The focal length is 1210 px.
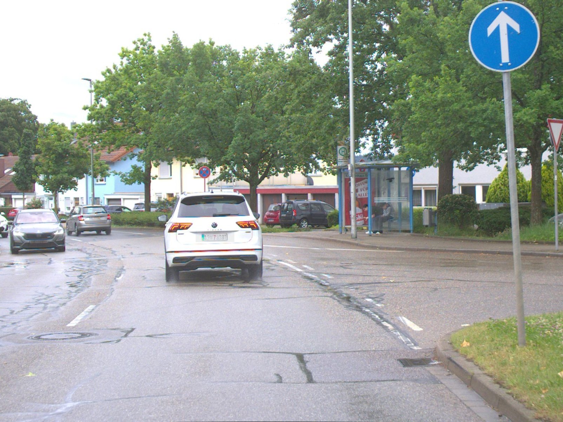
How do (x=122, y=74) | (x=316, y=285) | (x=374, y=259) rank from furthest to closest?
(x=122, y=74) > (x=374, y=259) > (x=316, y=285)

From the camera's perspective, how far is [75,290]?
2116 centimetres

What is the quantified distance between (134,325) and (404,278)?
809cm

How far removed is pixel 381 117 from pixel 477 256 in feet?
55.3

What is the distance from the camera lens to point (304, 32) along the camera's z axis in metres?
44.3

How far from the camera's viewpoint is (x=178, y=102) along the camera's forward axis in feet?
201

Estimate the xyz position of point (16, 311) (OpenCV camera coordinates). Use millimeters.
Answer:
(-3790, 1417, 17169)

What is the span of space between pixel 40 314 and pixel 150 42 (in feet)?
178

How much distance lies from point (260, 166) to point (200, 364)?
161ft

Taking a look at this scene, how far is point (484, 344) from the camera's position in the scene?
10798 mm

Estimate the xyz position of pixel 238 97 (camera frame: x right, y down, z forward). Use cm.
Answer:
(-200, -526, 5598)

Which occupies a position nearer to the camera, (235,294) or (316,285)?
(235,294)

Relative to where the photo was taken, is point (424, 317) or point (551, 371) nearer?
point (551, 371)

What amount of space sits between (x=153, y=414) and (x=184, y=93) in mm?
50191

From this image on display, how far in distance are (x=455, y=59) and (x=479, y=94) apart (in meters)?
1.26

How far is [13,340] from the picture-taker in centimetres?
1323

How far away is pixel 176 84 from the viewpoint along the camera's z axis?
58.6 metres

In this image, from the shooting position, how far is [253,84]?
5547 centimetres

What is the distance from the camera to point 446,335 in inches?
507

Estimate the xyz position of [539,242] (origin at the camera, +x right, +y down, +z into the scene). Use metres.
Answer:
(6.77, 0.82, 31.67)

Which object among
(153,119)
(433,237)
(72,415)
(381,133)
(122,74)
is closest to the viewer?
(72,415)

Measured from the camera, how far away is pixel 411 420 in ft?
26.2
